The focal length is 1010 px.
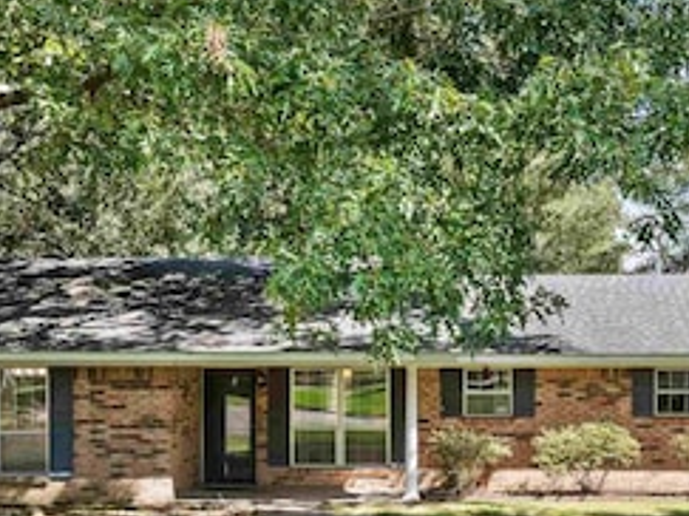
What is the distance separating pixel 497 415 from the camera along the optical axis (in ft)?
53.2

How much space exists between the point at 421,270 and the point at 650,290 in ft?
41.3

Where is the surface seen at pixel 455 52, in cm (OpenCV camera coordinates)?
(113, -205, 1055)

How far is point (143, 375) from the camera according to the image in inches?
614

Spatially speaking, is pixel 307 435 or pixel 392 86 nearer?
pixel 392 86

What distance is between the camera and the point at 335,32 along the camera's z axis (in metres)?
8.81

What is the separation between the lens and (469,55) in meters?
10.5

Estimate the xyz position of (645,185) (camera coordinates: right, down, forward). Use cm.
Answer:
(240, -56, 808)

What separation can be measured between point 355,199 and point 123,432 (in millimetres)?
9597

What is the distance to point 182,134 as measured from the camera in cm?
787

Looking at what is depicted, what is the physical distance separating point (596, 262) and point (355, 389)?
19.5 meters

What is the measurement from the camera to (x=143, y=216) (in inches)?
1004

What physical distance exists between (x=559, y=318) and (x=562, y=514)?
14.5 feet

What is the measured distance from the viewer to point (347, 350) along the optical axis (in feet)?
49.4

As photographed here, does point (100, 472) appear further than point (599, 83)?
Yes

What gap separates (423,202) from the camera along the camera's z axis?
7.43 meters

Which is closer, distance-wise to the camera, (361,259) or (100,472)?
(361,259)

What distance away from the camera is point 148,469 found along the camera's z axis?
50.1 ft

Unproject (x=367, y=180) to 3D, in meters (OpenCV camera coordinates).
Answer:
(0.17, -0.53, 7.23)

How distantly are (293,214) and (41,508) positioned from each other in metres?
9.08

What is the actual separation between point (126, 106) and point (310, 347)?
6.59m
